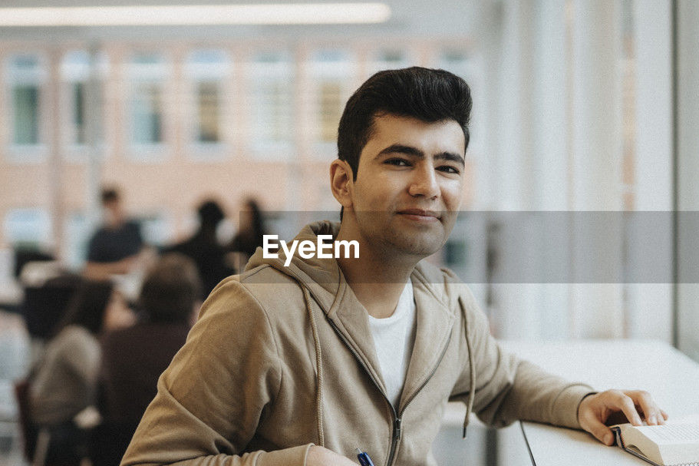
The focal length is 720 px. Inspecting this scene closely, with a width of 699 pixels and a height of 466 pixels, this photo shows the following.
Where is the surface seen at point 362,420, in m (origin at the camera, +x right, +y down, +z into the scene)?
(0.02, 0.30, 1.16)

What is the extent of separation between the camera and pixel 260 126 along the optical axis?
903 cm

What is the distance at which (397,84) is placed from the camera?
1136 mm

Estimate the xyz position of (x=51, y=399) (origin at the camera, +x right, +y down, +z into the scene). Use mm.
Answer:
(-1110, 621, 2724)

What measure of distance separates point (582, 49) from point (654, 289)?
0.82 metres

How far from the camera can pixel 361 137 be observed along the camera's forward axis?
1.16 m

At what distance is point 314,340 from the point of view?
1.13 m

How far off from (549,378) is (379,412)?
41 centimetres

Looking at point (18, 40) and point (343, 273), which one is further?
point (18, 40)

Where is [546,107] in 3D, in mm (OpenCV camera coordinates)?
(1040, -659, 3746)

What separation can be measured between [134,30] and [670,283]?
565 cm

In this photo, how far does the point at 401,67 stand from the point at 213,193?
8449 millimetres

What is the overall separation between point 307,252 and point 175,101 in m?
8.31

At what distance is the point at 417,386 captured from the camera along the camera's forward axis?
3.93 feet

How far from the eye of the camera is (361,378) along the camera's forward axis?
1.16 m

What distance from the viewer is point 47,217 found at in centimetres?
766

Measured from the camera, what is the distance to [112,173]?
9726 millimetres

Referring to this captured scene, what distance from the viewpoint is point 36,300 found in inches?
165

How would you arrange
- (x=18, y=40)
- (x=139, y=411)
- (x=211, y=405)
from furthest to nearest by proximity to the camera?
(x=18, y=40), (x=139, y=411), (x=211, y=405)

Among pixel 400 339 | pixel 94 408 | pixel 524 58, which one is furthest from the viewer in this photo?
pixel 524 58

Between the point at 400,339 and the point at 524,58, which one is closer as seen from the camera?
the point at 400,339

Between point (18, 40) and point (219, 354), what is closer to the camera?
point (219, 354)

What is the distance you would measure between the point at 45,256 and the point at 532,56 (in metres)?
4.06
